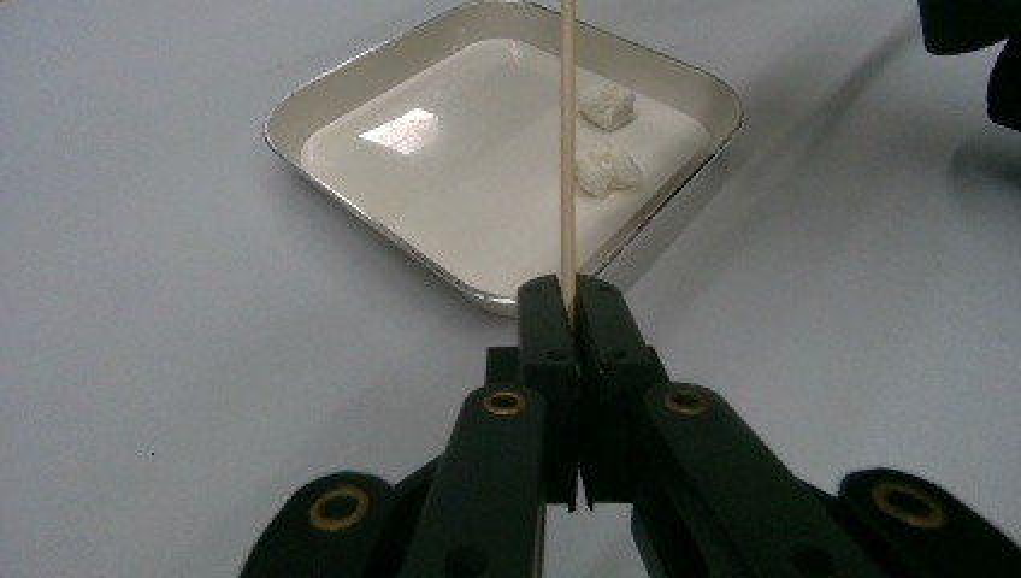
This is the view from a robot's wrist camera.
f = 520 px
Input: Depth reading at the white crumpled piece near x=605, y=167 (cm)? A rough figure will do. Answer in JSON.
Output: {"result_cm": 19}
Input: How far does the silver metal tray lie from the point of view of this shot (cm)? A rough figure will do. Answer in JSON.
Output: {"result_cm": 22}
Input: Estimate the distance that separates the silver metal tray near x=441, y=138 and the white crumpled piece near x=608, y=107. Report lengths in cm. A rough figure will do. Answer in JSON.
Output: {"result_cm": 7}
